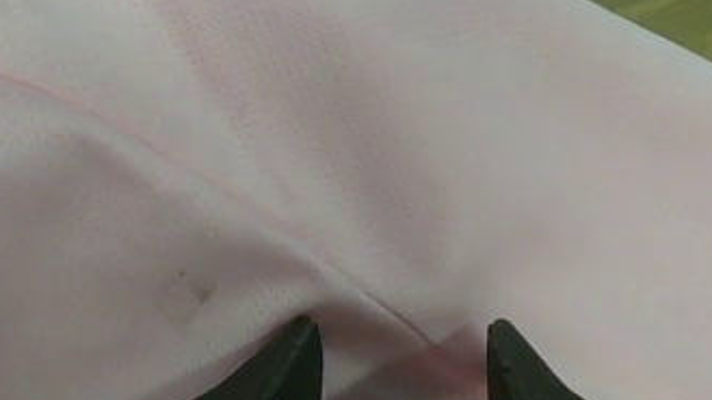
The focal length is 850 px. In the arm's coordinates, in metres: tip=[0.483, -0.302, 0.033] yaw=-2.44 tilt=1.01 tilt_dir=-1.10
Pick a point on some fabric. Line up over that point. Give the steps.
Fabric: at (109, 96)
Spot straight below the gripper: (386, 336)
Error right in the image ≈ -0.049 m
Error up in the image ≈ 0.038 m
Image right, in the arm's axes = (cos(yaw), sin(yaw)) = (cos(-2.44), sin(-2.44)) = (-0.764, -0.645)
Image up, in the arm's axes = (-sin(yaw), cos(yaw)) = (0.645, -0.764)
Move = error right × image right + error up × image up = -0.049 × (-0.764, -0.645) + 0.038 × (0.645, -0.764) = (0.062, 0.003) m
New position = tip + move = (0.483, -0.302) + (0.062, 0.003) = (0.545, -0.299) m
Length of the move = √(0.062² + 0.003²) = 0.062 m
Lined up before the move (within 0.02 m)? 0.062 ≥ 0.02, so no
